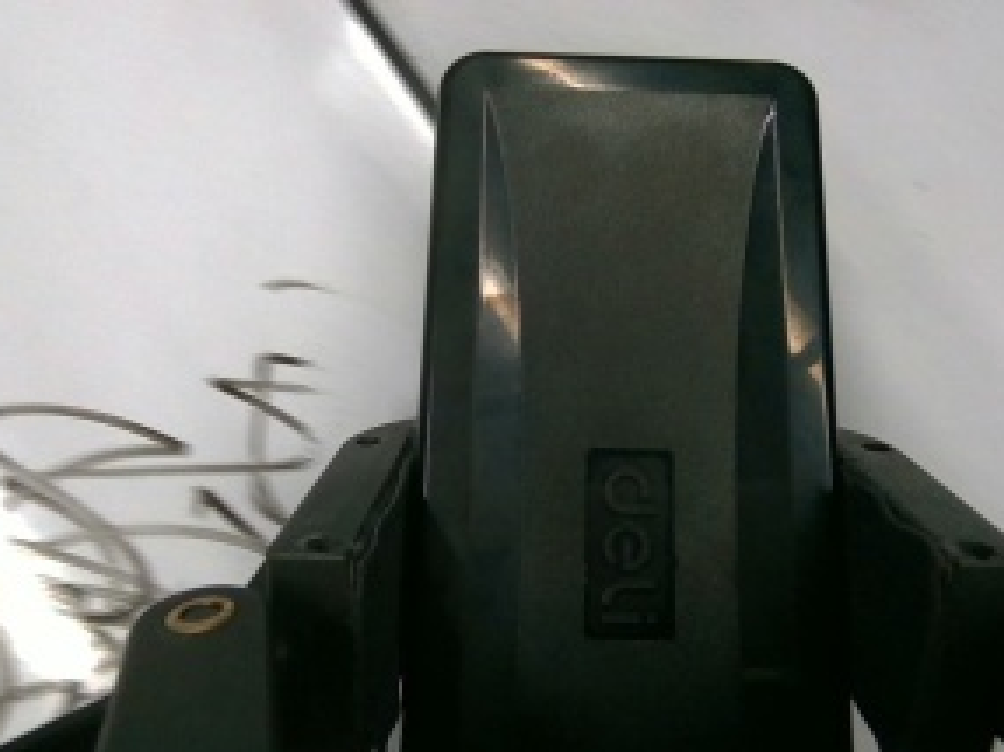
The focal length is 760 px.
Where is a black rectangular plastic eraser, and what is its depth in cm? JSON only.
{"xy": [631, 711], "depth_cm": 7.2}
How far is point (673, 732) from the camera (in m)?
0.071
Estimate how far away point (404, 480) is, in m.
0.077
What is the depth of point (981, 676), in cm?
6.4
